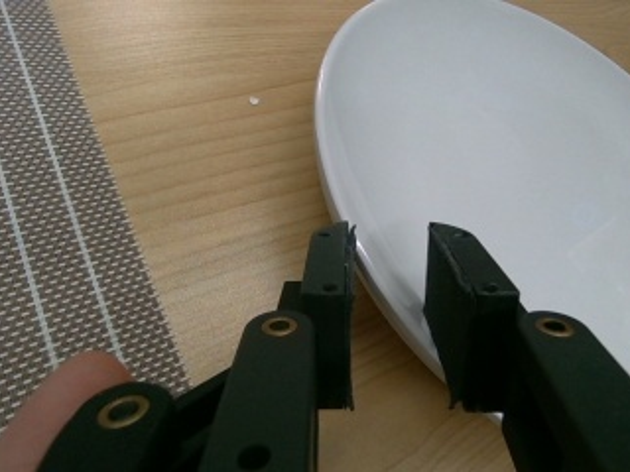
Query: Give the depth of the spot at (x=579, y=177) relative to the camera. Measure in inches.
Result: 7.2 in
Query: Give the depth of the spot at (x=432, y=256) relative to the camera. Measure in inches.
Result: 3.6 in
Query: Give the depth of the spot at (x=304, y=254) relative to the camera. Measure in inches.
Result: 5.4 in
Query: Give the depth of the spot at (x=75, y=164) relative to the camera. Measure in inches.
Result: 5.1 in
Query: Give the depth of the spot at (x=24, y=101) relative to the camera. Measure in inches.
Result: 5.3 in
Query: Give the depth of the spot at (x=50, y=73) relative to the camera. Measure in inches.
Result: 5.6 in
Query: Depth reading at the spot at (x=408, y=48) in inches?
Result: 6.9 in
